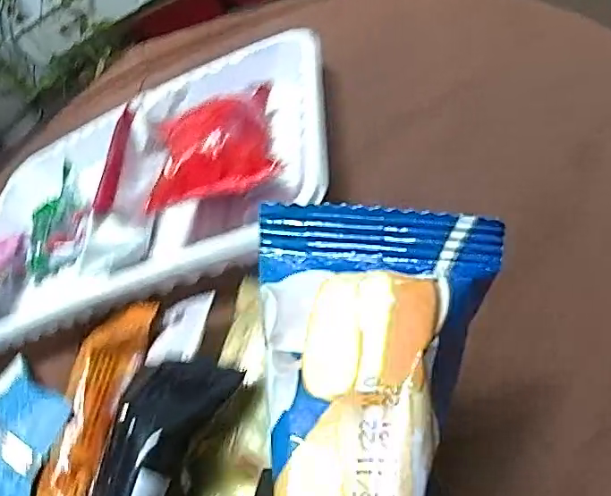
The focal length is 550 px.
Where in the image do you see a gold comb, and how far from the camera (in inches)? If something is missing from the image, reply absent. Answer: absent
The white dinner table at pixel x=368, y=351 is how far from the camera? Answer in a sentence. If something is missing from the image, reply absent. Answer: absent
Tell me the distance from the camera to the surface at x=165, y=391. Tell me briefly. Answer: About 7.7 inches.
